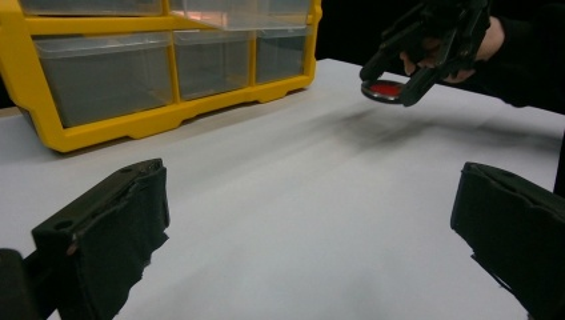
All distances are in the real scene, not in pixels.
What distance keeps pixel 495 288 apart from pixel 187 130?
32.1cm

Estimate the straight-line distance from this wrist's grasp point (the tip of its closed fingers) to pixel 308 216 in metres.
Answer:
0.12

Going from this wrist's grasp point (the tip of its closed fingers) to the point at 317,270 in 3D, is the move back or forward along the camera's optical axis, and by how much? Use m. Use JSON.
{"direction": "forward", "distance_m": 0.073}

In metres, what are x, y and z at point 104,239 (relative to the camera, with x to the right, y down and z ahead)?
(-0.042, 0.018, 0.067)

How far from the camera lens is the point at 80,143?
10.98 inches

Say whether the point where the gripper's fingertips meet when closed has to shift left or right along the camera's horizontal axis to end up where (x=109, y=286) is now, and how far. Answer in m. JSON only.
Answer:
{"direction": "left", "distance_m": 0.051}

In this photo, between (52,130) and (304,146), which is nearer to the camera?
(52,130)

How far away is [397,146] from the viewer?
34.8cm

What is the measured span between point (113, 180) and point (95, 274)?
25 mm

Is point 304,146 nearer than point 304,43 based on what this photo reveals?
Yes

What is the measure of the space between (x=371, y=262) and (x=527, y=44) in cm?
33.5

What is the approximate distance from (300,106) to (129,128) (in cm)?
23.9

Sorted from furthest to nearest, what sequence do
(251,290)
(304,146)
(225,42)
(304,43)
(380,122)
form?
(304,43), (380,122), (225,42), (304,146), (251,290)

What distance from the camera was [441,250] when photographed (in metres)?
0.21

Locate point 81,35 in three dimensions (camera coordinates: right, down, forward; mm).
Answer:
(-175, -109, 251)

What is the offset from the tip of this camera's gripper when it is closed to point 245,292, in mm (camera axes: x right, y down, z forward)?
(-31, 70, 55)

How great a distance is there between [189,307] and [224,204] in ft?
0.29

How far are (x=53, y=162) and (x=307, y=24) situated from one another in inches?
14.79

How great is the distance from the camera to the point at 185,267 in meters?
0.18

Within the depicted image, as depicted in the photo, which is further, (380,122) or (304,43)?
(304,43)

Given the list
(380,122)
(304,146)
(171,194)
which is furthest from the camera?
(380,122)

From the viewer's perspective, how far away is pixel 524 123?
443mm

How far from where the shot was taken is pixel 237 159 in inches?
11.66

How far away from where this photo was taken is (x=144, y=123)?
12.45 inches

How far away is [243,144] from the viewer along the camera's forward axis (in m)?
0.33

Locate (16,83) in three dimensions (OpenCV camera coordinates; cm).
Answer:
(-21.2, -6.1, 22.9)

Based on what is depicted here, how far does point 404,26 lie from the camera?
33.9 cm
